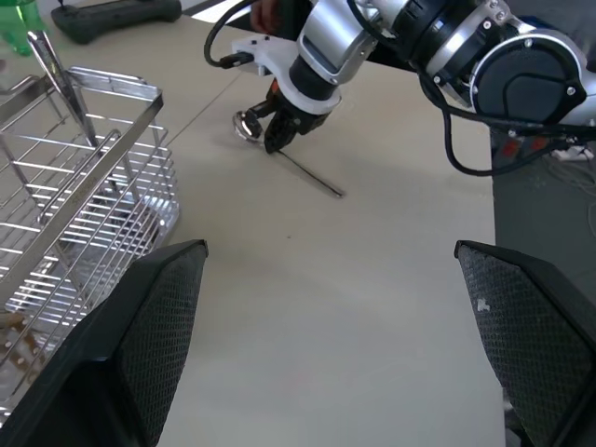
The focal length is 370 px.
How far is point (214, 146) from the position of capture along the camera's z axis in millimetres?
436

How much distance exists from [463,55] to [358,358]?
23.3 centimetres

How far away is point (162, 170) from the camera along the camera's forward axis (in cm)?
30.1

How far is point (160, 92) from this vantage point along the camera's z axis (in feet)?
0.81

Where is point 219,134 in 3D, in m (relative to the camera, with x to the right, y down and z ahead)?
(-0.097, -0.111, 0.452)

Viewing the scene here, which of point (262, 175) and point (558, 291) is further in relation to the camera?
point (262, 175)

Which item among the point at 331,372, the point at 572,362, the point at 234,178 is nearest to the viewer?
the point at 572,362

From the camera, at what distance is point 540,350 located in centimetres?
6.8

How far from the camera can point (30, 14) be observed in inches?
20.42

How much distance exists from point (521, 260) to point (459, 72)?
229 millimetres

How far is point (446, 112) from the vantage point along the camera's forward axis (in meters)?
0.28

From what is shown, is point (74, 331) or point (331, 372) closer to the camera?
point (74, 331)

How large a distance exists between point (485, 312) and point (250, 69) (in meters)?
0.35

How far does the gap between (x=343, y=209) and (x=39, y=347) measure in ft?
0.93

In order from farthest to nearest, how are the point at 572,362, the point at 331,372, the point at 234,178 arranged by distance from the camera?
the point at 234,178 → the point at 331,372 → the point at 572,362

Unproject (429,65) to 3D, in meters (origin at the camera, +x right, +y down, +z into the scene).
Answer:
(0.097, -0.118, 0.271)

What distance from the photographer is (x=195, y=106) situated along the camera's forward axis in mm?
487

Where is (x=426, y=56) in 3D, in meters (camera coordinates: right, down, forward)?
(0.094, -0.124, 0.269)

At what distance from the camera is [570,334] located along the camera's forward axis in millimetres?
60

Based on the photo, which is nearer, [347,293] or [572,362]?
[572,362]

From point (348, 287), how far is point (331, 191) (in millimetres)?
123

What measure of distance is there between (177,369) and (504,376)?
0.07 meters

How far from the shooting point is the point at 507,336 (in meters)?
0.08
